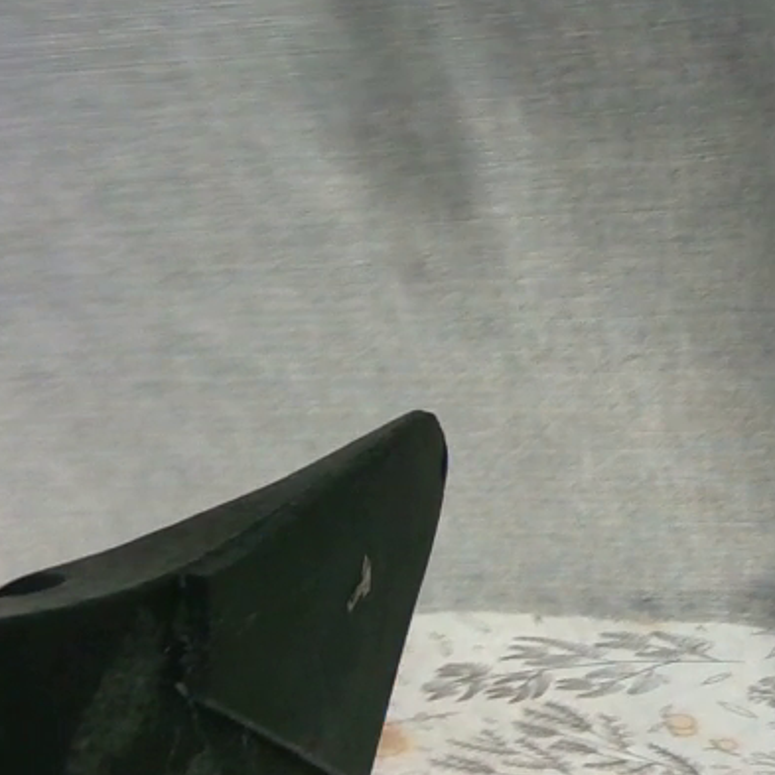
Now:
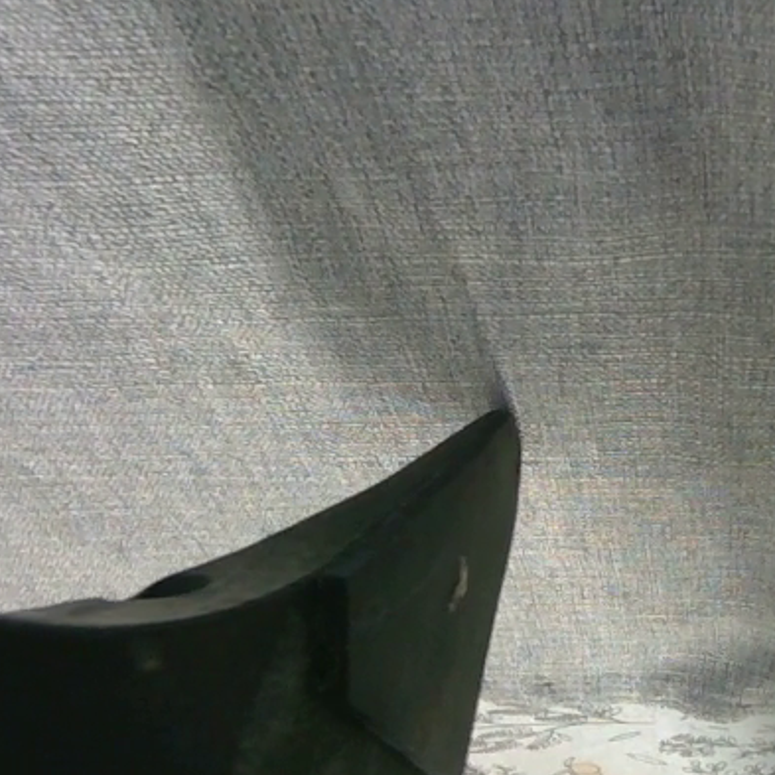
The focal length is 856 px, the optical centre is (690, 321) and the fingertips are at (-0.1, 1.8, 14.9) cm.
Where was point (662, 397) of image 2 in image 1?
[739, 286]
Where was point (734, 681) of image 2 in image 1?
out of view
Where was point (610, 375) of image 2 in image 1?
[699, 266]
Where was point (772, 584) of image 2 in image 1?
out of view
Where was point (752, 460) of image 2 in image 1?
out of view
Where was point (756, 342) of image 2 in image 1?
out of view
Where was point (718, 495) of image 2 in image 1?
out of view
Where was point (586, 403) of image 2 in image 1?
[681, 293]
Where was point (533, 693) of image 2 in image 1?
[635, 608]
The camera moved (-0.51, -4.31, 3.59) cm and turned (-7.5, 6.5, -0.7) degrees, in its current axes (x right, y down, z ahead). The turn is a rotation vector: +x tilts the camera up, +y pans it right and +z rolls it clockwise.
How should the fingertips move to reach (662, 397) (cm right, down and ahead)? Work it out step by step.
Same point in image 1: (739, 286)
Lens distortion: small
With the camera's turn undone = (739, 286) rotated by (7.5, -6.5, 0.7) degrees = (643, 172)
Shift in y = 172 − 397 = -225 px
Pixels from centre = 172 − 321 = -149 px
Depth = (focal length × move down − pixels from centre × move ahead) / shift = (856 × (-4.31) − (-149) × 3.59) / (-225) = (-3689.36 − (-534.91)) / (-225) = -3154.45 / (-225) = 14.0 cm
Right of the camera = (x − centre x) × depth / focal length = (662 − 690) × 14.0 / 856 = -0.5 cm
Down from the camera = (y − centre y) × depth / focal length = (397 − 321) × 14.0 / 856 = 1.2 cm
From the fingertips = (right, down, depth) − fingertips = (-0.5, 1.2, 14.0) − (-0.1, 1.8, 14.9) = (-0.4, -0.6, -0.9) cm
Would the fingertips close on that exact spot? maybe
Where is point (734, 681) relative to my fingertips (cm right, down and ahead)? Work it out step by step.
Same point in image 1: out of view, so can't triangulate
Depth by eye ≈ 21.9 cm
Right of the camera = (x − centre x) × depth / focal length = (734 − 690) × 21.9 / 856 = 1.1 cm
Down from the camera = (y − centre y) × depth / focal length = (681 − 321) × 21.9 / 856 = 9.2 cm
From the fingertips = (right, down, depth) − fingertips = (1.1, 9.2, 21.9) − (-0.1, 1.8, 14.9) = (1.2, 7.4, 7.0) cm
Would the fingertips close on that exact spot? no
